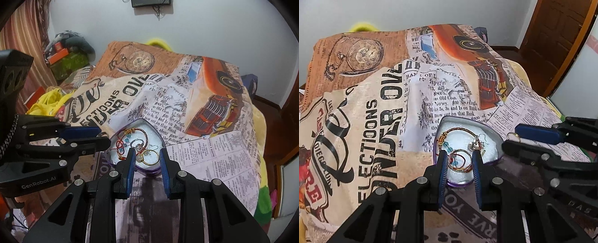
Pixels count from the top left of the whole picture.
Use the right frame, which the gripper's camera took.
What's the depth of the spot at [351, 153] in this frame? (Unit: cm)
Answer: It's roughly 16.3 cm from the lens.
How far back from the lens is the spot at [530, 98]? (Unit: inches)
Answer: Roughly 11.4 in from the viewpoint.
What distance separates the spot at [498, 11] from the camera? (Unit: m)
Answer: Its depth is about 1.164 m.
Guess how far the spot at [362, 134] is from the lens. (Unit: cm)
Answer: It's 18.8 cm away.
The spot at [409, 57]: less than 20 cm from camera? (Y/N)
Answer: N
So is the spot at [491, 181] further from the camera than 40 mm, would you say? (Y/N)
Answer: Y
